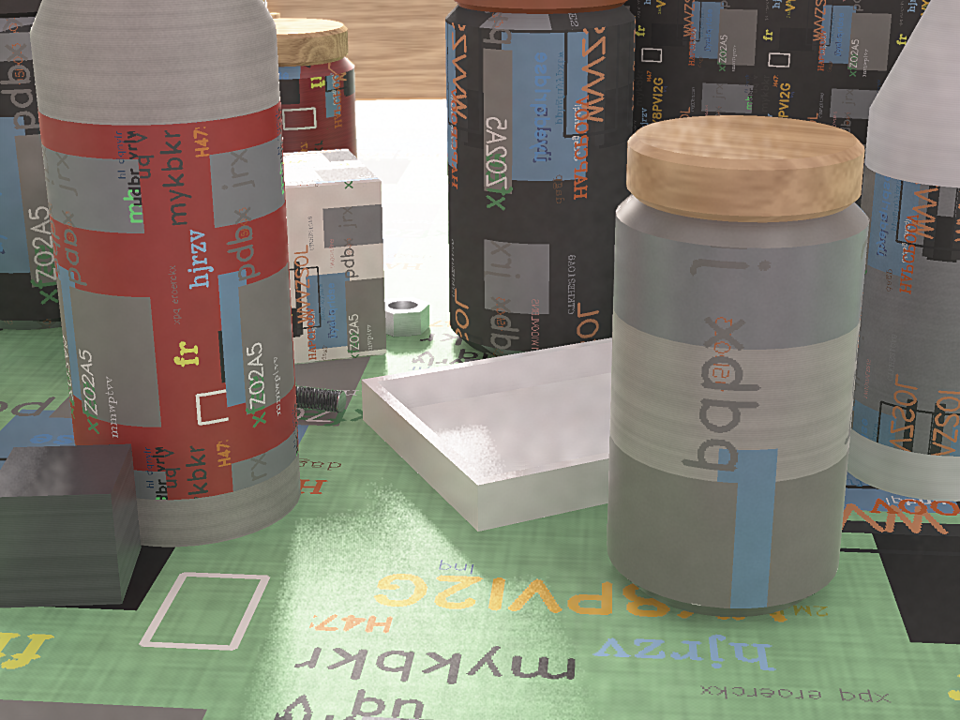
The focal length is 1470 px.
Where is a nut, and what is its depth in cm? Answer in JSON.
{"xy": [406, 317], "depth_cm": 59.0}
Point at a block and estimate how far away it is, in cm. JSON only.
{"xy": [67, 525], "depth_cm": 38.3}
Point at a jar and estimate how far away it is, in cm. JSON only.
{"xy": [734, 360], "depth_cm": 35.2}
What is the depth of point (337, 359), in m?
0.567
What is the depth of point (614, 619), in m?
0.383
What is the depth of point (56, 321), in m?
0.601
